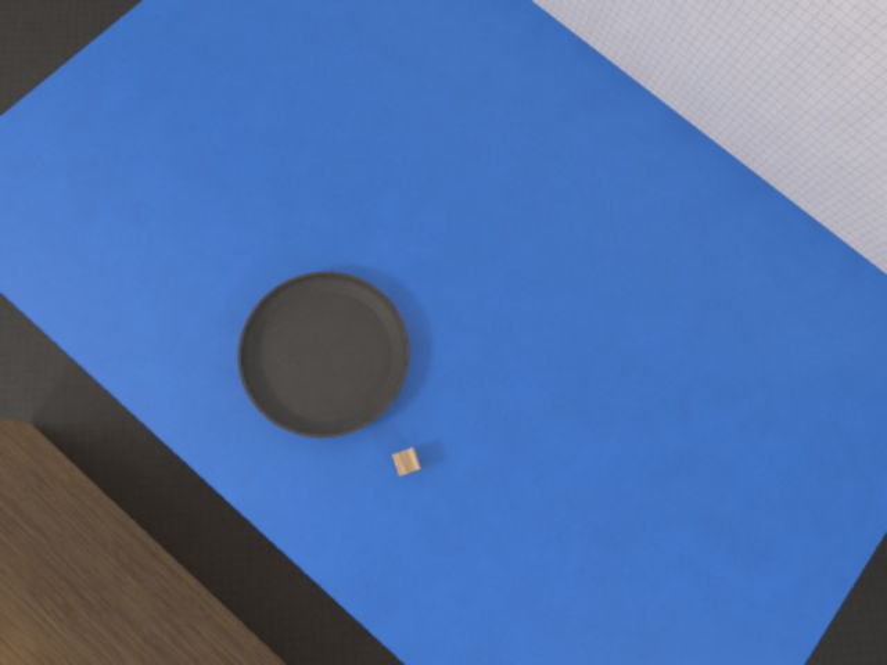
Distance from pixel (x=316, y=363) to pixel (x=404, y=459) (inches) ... 7 inches
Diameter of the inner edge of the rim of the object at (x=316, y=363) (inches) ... 9 inches
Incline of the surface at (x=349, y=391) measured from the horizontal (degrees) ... 0 degrees
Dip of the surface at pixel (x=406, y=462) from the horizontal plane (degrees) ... 0 degrees
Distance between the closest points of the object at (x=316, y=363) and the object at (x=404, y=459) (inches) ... 2 inches
